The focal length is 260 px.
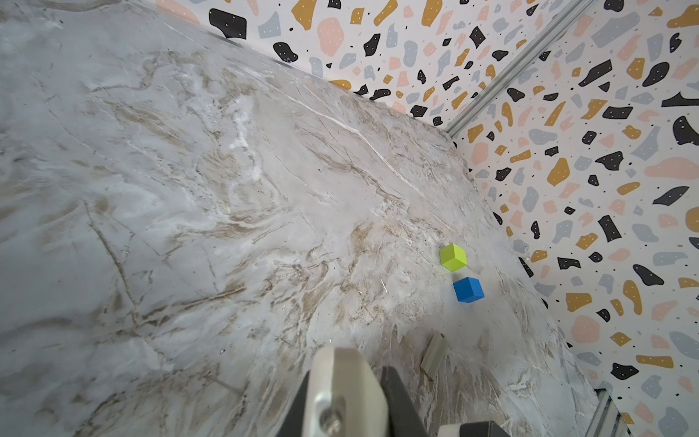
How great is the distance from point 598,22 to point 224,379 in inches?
36.87

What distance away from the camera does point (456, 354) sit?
0.360m

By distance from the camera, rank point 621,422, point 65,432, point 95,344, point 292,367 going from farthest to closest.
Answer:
1. point 621,422
2. point 292,367
3. point 95,344
4. point 65,432

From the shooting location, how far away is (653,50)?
559mm

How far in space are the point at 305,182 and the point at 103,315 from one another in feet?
0.793

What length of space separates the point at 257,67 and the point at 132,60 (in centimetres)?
17.1

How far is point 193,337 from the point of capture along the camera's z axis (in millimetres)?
204

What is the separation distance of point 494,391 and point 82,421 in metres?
0.445

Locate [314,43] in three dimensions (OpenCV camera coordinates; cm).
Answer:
(-6.7, -30.7, 51.8)

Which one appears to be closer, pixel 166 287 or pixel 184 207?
pixel 166 287

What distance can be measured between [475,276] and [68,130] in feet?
1.879

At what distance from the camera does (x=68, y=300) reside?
0.176 meters

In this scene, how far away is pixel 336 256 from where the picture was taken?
1.074ft

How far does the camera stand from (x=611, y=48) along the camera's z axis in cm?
60.4

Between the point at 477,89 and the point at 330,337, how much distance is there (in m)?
0.772

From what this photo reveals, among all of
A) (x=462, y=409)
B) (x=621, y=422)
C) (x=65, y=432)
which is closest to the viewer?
(x=65, y=432)

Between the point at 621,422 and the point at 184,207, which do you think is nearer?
the point at 184,207

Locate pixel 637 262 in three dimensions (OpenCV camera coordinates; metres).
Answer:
(0.609, 0.088, 0.555)

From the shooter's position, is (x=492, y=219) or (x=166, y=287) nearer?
(x=166, y=287)

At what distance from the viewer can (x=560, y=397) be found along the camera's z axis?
1.478 ft

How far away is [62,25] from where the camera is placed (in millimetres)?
280

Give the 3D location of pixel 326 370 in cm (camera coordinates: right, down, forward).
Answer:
(-0.6, 3.7, 6.6)

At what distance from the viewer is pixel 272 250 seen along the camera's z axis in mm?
282
